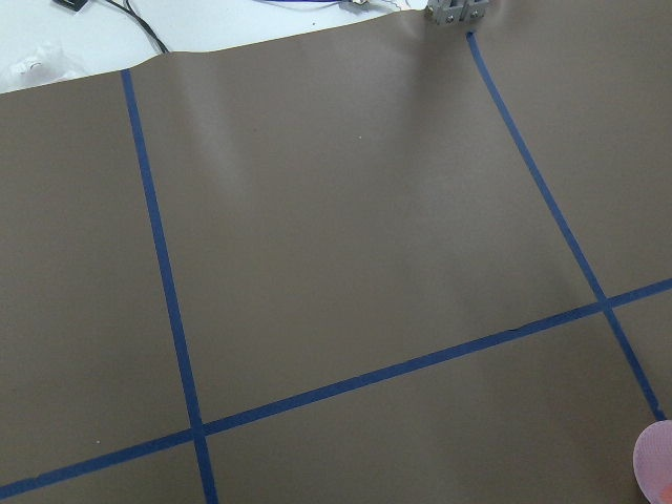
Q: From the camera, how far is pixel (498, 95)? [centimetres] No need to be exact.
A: 56 centimetres
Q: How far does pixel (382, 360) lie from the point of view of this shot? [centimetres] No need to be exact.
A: 45 centimetres
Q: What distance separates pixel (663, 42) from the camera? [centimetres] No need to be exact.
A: 60 centimetres
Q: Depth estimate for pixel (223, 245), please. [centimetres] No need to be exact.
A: 48 centimetres
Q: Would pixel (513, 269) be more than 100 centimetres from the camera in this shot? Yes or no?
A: no
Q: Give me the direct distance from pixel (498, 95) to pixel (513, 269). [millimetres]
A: 212 millimetres
